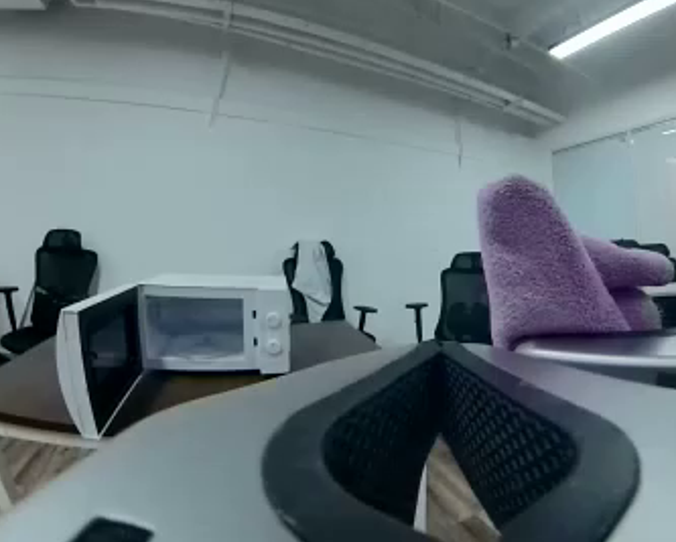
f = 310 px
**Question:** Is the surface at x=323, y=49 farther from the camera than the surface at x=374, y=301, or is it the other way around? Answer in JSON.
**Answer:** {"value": "surface at x=374, y=301"}

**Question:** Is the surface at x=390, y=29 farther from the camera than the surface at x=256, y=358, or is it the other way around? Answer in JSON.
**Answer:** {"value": "surface at x=390, y=29"}

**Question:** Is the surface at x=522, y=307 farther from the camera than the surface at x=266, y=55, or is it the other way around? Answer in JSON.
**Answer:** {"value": "surface at x=266, y=55"}

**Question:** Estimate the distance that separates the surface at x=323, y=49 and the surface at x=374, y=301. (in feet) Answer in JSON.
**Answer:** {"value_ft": 7.6}

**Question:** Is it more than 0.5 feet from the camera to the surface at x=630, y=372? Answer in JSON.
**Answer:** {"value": false}

